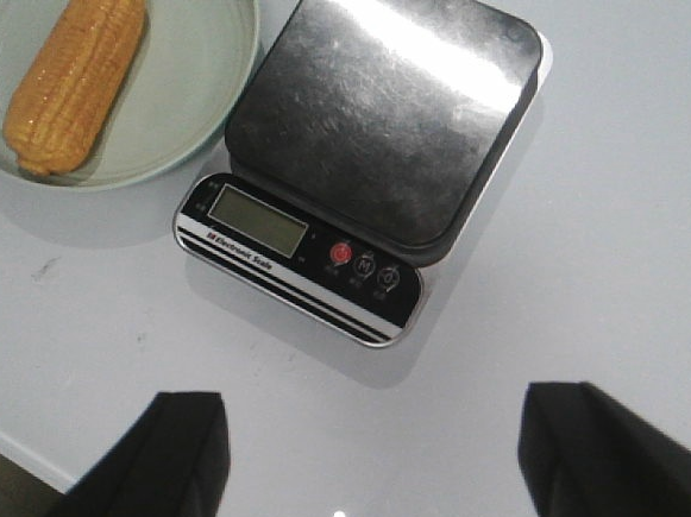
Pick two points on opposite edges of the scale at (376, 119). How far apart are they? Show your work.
Actual size: about 14.3 cm
Edges: (251, 80), (475, 201)
Size in pixels = sqrt((475 - 251)^2 + (201 - 80)^2) = 255 px
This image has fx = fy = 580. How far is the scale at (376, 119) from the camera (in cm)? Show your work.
Depth = focal length * actual size / size in pixels = 580 * 14.3 / 255 = 32.5 cm
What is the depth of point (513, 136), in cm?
35.4
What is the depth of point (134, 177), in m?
0.331
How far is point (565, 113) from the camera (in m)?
0.355
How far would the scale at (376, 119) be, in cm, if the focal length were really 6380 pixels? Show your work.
Depth = focal length * actual size / size in pixels = 6380 * 14.3 / 255 = 357.8 cm
